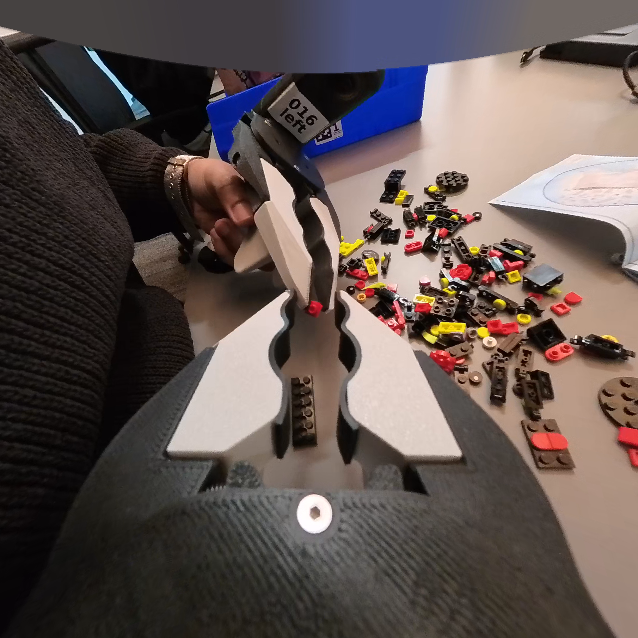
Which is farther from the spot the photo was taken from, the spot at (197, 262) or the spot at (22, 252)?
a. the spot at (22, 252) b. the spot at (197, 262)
b
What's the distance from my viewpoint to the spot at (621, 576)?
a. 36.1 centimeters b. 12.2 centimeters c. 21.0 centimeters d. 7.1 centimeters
b
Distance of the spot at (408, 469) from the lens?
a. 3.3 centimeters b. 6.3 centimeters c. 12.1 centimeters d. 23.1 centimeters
b
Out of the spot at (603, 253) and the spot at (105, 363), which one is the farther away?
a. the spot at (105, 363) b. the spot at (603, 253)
b
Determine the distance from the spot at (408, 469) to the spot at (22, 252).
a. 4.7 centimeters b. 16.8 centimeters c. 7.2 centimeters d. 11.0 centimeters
b
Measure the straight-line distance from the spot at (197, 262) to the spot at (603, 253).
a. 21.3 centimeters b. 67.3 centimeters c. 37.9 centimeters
c
